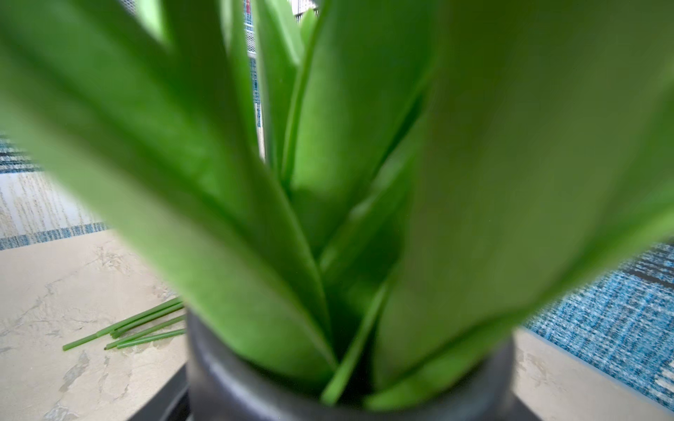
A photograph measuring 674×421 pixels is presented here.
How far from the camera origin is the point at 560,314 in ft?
1.084

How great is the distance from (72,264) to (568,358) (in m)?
0.696

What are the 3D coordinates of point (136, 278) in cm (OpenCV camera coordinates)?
(-28.6, 9.6, 34.2)

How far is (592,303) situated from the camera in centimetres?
30.5

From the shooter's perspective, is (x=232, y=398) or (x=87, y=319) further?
(x=87, y=319)

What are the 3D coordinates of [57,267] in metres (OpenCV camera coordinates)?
(-0.408, 0.083, 0.348)

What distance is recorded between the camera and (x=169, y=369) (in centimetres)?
23.6

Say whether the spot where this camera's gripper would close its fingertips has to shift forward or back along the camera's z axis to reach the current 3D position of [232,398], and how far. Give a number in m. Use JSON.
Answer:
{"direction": "back", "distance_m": 0.049}

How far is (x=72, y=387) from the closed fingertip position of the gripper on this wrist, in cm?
28.5

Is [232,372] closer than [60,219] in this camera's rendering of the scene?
Yes

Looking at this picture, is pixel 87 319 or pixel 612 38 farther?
pixel 87 319

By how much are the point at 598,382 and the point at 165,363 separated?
47.6 cm

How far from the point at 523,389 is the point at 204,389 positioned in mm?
341

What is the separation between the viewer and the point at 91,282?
1.079 ft

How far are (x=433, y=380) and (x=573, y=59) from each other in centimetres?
5.7

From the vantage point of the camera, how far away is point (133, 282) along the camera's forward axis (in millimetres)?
336

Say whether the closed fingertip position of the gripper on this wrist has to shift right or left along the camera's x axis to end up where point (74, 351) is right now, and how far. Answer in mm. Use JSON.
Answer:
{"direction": "left", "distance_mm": 266}

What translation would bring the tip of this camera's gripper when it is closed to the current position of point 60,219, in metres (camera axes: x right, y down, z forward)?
(-0.542, -0.029, 0.375)

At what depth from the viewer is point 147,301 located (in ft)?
1.012

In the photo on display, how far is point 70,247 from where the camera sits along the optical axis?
1.281 feet

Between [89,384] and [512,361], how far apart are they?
33.5cm

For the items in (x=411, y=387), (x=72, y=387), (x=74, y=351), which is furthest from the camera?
(x=74, y=351)

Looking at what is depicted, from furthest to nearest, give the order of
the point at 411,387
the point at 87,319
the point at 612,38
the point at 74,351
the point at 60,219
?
the point at 60,219 > the point at 87,319 > the point at 74,351 > the point at 411,387 > the point at 612,38

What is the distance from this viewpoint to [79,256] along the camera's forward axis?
37.2 centimetres

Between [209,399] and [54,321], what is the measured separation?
37.6 centimetres

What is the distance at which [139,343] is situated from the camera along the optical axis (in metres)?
0.256

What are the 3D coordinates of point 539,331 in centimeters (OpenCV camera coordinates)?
(30.5, 17.2, 35.0)
